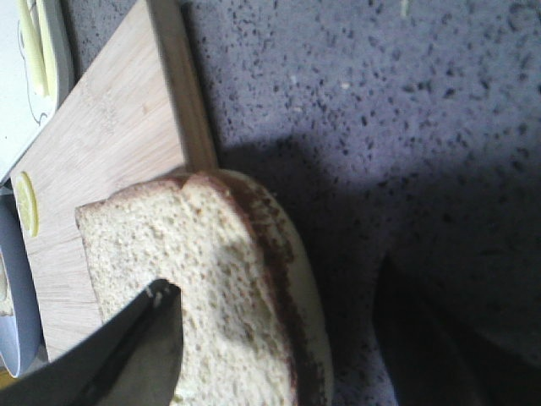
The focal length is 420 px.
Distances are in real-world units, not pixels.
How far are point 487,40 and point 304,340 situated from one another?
0.089 metres

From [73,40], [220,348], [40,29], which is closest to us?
[220,348]

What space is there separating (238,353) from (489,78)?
0.338ft

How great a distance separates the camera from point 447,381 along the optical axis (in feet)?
0.240

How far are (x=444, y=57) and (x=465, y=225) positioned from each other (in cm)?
4.3

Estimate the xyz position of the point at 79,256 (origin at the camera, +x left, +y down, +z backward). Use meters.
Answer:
(0.128, 0.043, -0.284)

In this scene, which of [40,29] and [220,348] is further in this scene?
[40,29]

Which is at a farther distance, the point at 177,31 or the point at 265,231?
the point at 177,31

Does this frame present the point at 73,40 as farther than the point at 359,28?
Yes

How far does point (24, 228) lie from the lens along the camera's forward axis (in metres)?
0.393

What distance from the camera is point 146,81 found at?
0.183 meters

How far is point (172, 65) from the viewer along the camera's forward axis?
0.172 m

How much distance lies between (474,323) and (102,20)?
24.2cm

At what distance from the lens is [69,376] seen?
0.070 m

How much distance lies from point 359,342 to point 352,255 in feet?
0.095

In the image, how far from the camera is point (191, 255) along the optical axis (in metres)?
0.141

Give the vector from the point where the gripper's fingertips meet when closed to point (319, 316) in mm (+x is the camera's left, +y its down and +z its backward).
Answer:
(-12, 4, -6)

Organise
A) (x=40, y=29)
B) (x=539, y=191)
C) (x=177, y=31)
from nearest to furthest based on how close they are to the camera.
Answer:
(x=539, y=191), (x=177, y=31), (x=40, y=29)

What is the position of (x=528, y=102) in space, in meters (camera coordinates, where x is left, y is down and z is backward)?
(-0.058, -0.020, -0.093)

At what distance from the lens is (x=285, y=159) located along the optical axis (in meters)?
0.150

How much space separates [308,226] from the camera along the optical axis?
0.145 meters

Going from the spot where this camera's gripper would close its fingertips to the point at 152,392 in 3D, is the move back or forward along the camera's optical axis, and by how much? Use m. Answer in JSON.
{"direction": "back", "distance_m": 0.023}

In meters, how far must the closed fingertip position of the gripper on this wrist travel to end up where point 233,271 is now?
0.019

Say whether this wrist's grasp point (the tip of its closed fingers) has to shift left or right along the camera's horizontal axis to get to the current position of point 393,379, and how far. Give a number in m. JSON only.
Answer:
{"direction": "right", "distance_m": 0.028}

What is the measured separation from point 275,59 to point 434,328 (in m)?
0.102

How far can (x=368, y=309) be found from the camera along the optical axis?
13.2 cm

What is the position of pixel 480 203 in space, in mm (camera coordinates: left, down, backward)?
(-52, 2, -103)
